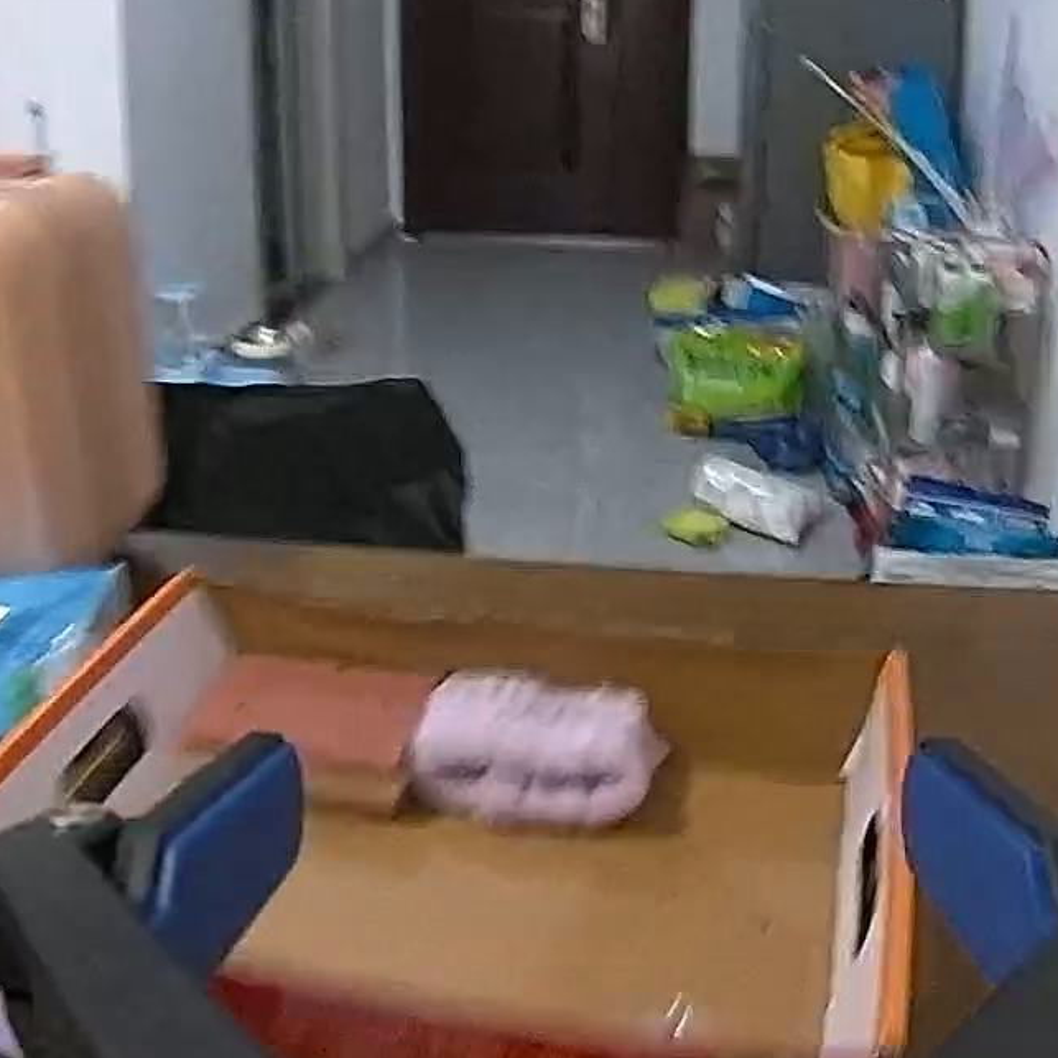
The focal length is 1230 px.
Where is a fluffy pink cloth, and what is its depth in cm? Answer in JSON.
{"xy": [505, 747], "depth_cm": 48.9}
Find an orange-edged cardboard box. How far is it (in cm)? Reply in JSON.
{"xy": [734, 933], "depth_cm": 43.4}
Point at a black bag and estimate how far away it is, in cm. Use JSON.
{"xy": [277, 464], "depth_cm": 127.9}
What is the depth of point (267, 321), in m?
3.68
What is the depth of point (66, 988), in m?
0.07
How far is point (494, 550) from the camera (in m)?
2.45
